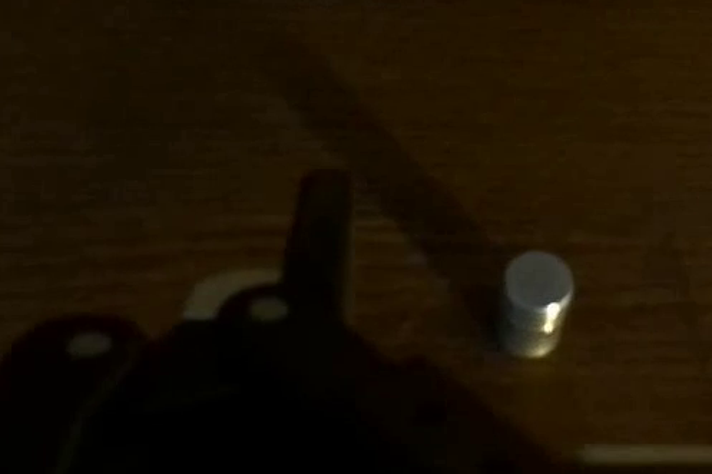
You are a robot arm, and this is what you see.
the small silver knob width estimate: 12 mm
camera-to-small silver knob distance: 174 mm
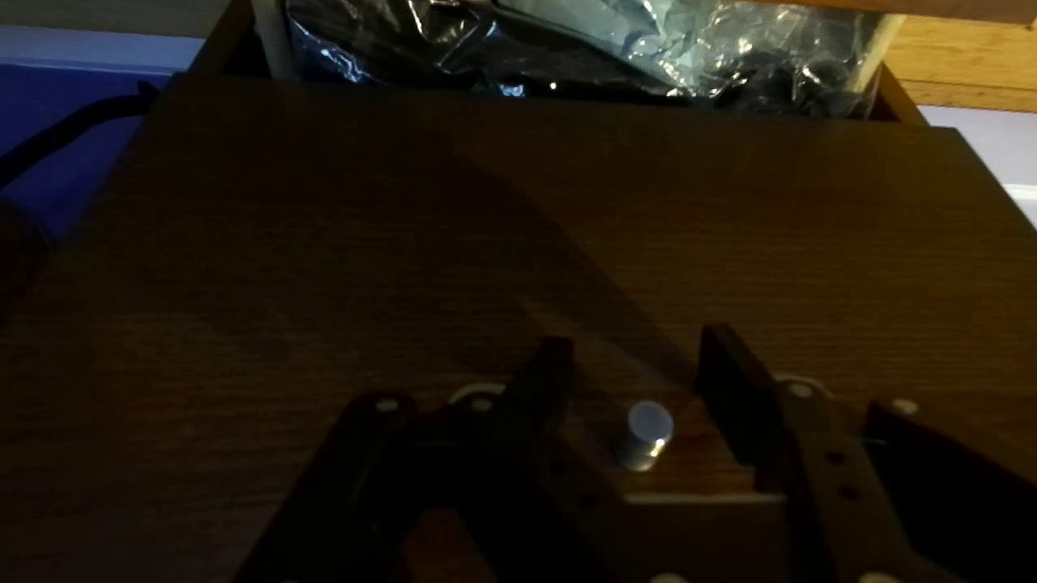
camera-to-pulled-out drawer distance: 222 mm
